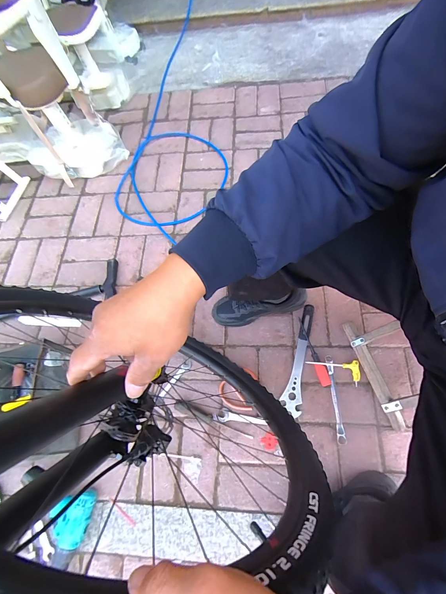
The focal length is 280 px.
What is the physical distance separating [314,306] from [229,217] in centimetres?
61.9

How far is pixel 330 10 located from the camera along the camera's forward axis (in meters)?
1.256

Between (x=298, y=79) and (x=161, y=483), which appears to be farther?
(x=298, y=79)

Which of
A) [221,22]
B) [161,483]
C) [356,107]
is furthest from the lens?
[221,22]

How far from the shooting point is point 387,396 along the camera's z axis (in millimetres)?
685

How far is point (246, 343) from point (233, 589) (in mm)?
654

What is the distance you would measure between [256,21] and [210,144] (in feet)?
2.448

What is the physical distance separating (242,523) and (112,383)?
56.3cm

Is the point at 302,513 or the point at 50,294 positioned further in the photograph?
the point at 50,294

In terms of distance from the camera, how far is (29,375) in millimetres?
848

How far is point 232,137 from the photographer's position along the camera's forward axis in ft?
3.726

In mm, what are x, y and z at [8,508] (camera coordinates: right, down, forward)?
(-205, 204, 277)

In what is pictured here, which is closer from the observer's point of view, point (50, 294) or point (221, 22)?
point (50, 294)

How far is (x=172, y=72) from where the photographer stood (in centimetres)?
133.3

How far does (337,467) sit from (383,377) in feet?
0.838

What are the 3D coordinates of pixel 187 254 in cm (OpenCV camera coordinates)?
(-3.2, -4.0, 26.5)

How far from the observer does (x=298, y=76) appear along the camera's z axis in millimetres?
1209

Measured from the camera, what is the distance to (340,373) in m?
0.728

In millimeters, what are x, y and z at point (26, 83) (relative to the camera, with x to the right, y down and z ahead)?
(-577, -630, 856)

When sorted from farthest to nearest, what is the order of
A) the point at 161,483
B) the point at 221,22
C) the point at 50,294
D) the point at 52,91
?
the point at 221,22, the point at 52,91, the point at 161,483, the point at 50,294

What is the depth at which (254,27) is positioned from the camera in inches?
52.51

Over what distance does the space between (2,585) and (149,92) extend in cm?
159.5

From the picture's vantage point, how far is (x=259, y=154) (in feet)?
3.628
